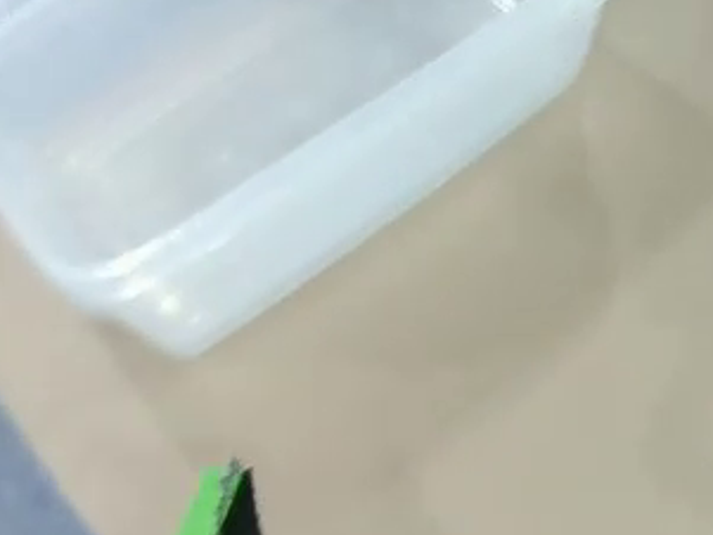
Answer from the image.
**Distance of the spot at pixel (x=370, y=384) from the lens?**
41.2 centimetres

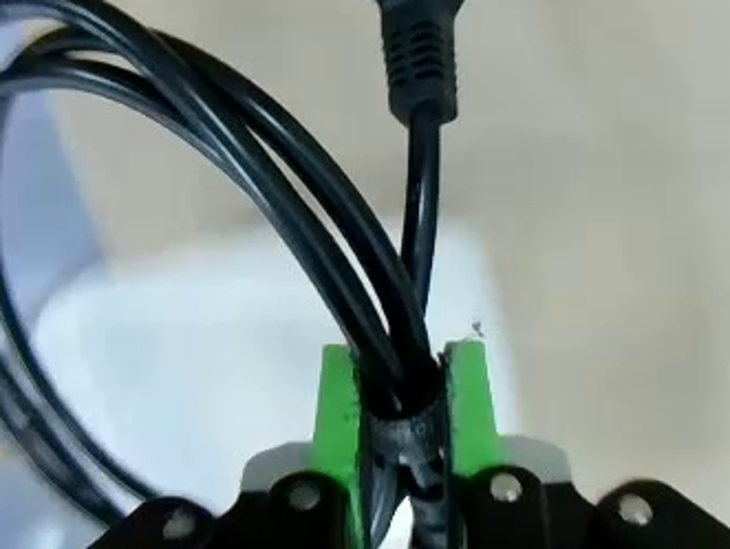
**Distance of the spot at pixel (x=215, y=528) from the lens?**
10.3 centimetres

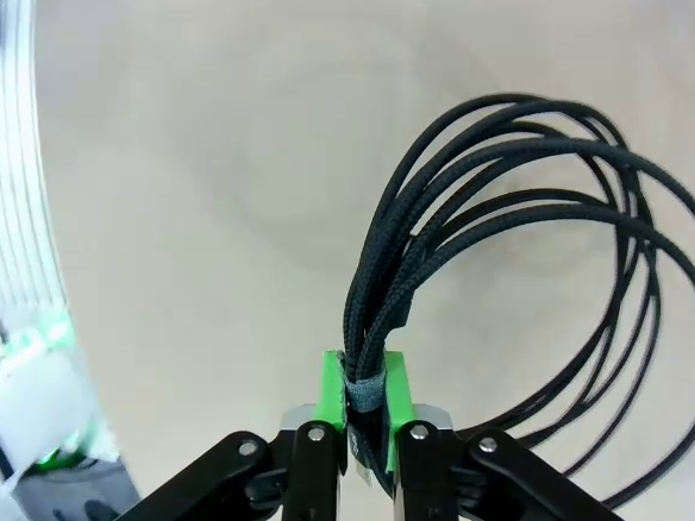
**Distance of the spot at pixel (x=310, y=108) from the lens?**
23.1 centimetres

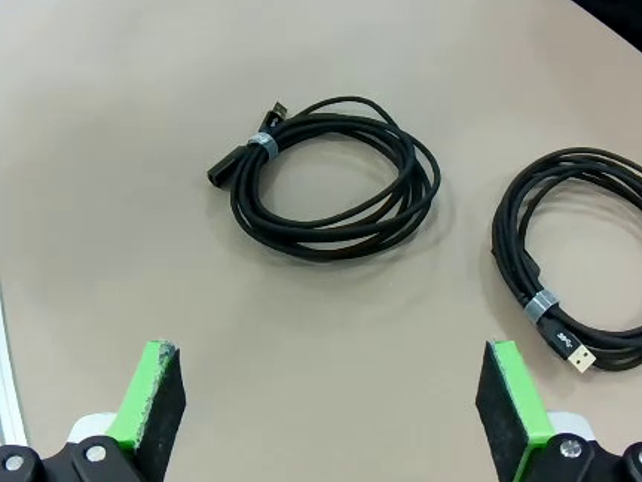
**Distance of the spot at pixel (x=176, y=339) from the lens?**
31.4 centimetres

